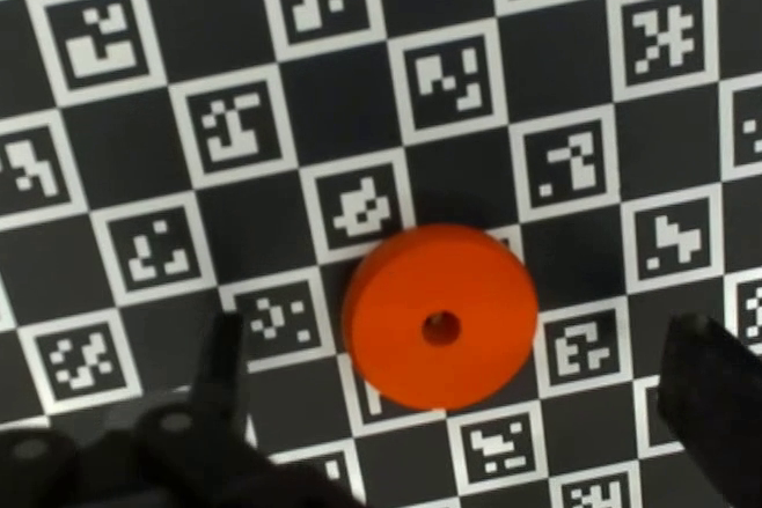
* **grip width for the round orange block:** 3.6 cm
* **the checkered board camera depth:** 14.9 cm
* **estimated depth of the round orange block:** 15.7 cm
